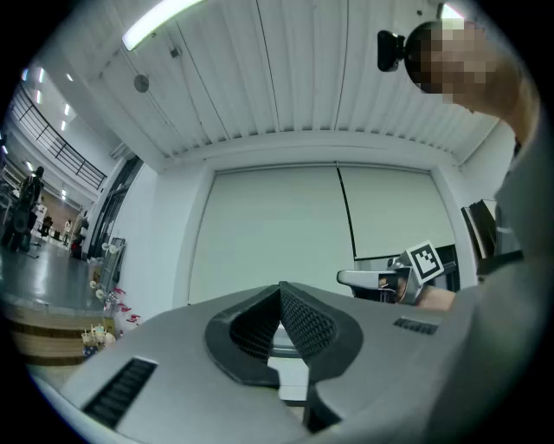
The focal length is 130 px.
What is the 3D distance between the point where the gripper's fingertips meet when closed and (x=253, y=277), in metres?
1.099

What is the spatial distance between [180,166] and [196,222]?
3.489 ft

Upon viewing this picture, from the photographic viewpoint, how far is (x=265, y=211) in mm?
1327

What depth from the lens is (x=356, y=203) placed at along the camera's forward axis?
3.942ft

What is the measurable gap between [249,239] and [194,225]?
0.664m

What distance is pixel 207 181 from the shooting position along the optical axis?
1516 millimetres

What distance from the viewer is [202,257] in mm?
1244

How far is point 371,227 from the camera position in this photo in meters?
1.081

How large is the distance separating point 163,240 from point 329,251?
5.641 feet

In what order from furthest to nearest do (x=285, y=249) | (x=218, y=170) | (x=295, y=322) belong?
(x=218, y=170) > (x=285, y=249) > (x=295, y=322)

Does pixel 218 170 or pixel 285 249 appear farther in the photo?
pixel 218 170

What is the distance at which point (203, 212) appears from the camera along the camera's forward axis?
145.6 cm

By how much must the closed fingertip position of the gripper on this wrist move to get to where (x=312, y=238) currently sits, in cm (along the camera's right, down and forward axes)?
(31.3, 11.0, 102.9)

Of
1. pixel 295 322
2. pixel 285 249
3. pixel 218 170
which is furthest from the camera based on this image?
pixel 218 170

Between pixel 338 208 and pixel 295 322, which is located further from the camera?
pixel 338 208

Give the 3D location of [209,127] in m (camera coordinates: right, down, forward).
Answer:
(-0.831, -1.148, 1.310)

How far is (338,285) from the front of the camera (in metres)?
0.950

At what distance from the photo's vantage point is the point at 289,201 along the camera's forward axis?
132.3 centimetres

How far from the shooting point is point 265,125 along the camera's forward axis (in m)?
1.334

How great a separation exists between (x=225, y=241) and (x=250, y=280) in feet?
1.541

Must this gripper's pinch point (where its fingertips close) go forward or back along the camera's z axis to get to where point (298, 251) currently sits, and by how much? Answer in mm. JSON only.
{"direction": "forward", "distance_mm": 1011}

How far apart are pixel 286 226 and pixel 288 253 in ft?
0.835

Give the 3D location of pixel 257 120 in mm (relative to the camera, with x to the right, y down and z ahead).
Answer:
(-223, -1138, 1269)

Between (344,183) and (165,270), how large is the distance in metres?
2.088

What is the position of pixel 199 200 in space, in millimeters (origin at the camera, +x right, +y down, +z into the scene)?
(-908, -234, 1389)

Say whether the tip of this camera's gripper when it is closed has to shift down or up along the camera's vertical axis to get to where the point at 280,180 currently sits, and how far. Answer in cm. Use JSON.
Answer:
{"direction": "up", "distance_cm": 50.8}
